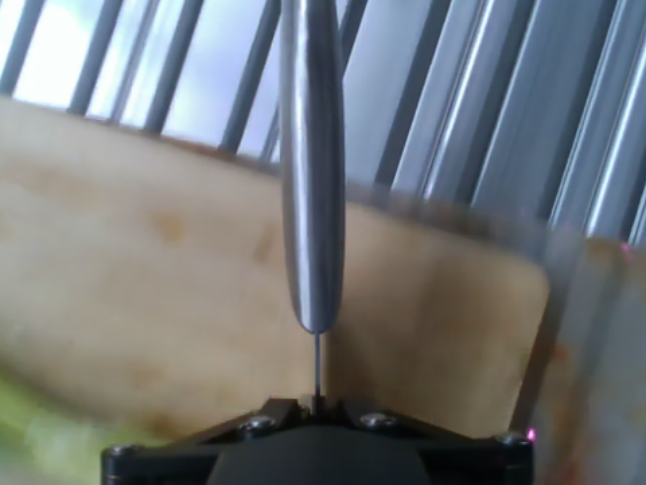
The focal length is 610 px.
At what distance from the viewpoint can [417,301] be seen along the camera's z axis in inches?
11.12

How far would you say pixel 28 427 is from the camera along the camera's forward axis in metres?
0.290

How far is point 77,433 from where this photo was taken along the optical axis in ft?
0.952

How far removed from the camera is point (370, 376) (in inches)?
11.15

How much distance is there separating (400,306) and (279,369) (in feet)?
0.210

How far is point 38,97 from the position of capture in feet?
1.022

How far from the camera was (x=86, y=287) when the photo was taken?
291mm

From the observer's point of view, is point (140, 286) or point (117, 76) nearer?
point (140, 286)

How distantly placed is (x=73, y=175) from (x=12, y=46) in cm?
8.2

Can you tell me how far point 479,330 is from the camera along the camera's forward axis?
11.06 inches

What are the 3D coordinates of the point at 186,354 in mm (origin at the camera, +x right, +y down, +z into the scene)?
(-64, 53, 288)

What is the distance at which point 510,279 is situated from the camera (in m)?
0.280

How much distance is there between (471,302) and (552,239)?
0.178 feet

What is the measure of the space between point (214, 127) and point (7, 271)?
0.120 m

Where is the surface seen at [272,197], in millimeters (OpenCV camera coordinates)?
(-24, -21, 286)

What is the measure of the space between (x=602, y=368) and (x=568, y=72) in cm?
14.5

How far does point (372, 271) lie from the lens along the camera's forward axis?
28.4 centimetres

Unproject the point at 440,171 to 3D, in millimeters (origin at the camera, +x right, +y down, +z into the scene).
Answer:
(59, -35, 301)

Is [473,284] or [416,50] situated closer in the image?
[473,284]

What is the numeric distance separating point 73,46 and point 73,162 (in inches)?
2.57
